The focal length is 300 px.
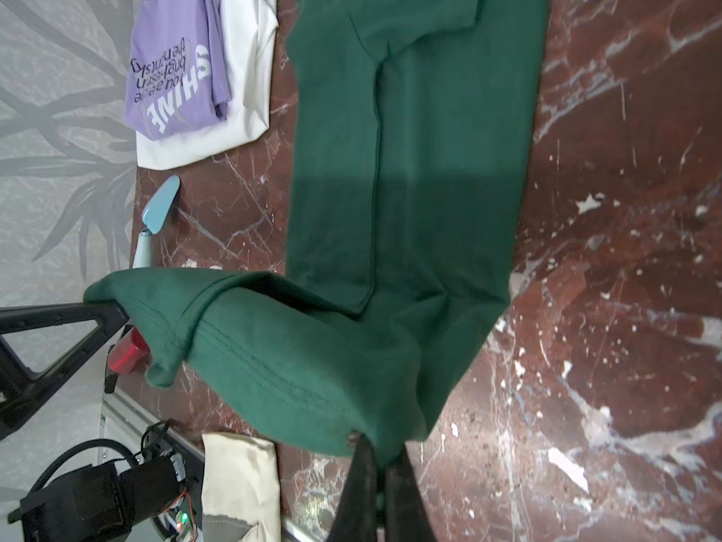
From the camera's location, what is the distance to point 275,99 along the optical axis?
1.204 feet

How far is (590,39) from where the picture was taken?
18.9 cm

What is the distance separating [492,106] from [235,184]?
0.322 meters

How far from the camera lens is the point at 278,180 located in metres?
0.360

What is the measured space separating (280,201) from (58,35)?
1.824 ft

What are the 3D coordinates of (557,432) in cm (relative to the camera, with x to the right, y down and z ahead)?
(12.9, 9.9, 19.2)

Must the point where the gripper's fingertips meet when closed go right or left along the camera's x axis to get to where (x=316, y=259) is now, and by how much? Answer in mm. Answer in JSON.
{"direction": "left", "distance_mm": 48}

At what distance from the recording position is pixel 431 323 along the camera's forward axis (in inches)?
8.64

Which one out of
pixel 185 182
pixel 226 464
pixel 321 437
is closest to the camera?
pixel 321 437

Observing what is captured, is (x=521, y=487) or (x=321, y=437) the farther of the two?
(x=521, y=487)

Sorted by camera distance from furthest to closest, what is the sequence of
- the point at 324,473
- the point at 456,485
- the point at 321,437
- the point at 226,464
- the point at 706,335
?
the point at 226,464
the point at 324,473
the point at 456,485
the point at 706,335
the point at 321,437

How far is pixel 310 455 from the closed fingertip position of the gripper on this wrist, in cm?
25.8

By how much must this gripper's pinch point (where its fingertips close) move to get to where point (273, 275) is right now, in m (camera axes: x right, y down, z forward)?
(-0.052, -0.049, 0.076)

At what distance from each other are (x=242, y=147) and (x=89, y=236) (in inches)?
16.67

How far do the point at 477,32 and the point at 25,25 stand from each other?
723 millimetres

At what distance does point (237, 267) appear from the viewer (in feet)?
1.307

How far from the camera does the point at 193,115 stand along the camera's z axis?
0.391 meters

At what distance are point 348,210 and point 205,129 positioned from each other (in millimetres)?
257

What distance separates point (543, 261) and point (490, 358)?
0.074 m

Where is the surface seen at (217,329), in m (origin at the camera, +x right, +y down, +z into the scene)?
(-0.059, 0.022, 0.129)

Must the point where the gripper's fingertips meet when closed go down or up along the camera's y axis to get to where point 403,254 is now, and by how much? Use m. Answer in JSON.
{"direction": "up", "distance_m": 0.063}

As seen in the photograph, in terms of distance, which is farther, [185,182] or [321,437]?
[185,182]

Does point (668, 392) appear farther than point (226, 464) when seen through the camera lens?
No

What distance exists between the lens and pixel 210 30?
1.200ft

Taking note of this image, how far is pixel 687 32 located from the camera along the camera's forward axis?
0.163 m

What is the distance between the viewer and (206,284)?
0.151 meters

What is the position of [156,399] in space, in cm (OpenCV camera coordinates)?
(-33.1, 19.6, 51.4)
